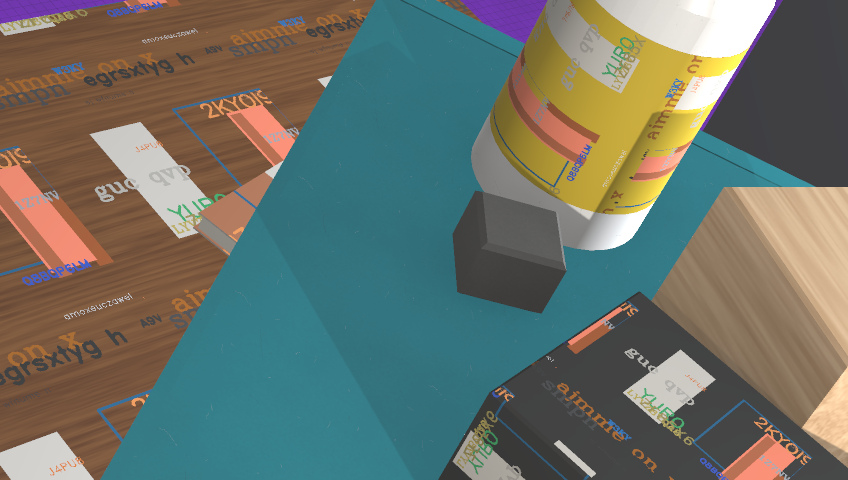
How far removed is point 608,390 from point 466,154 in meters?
0.140

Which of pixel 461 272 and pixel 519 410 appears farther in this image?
pixel 461 272

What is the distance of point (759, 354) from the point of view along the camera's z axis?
1.617 ft

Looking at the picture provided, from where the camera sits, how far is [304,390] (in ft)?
1.577

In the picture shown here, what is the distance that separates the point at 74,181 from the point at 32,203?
32mm

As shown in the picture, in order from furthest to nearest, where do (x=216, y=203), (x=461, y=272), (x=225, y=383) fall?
(x=216, y=203) → (x=461, y=272) → (x=225, y=383)

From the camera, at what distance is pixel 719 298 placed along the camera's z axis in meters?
0.506

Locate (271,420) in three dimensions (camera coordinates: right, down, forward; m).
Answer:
(-0.037, 0.044, 0.469)

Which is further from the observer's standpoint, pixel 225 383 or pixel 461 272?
pixel 461 272

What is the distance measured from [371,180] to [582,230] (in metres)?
0.064

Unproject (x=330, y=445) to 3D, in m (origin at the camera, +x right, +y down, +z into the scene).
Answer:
(-0.023, 0.051, 0.470)

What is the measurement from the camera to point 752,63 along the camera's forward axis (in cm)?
227.8

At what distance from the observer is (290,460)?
1.514ft

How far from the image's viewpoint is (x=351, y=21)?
1.209 metres

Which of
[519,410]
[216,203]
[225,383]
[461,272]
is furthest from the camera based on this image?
[216,203]

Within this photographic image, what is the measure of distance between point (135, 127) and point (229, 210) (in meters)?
0.083

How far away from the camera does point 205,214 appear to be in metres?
1.003

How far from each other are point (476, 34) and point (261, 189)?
420mm

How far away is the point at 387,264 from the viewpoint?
52.9 centimetres

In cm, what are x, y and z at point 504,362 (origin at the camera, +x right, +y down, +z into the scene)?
(2.2, 3.3, 51.7)

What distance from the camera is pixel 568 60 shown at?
534 mm

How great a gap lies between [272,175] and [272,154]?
0.116 ft
